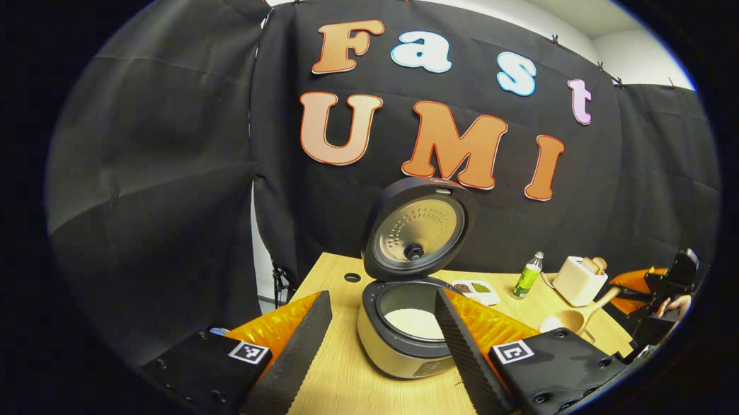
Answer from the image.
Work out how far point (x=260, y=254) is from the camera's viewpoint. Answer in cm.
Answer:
103.9 centimeters.
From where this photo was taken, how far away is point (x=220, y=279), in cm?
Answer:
78.0 centimeters.
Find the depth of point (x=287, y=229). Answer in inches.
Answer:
41.2 inches.
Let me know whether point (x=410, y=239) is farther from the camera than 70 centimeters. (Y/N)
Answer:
N.
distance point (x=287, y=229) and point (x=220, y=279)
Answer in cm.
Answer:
43.2 centimeters.
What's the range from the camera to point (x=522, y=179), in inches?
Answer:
28.6 inches.
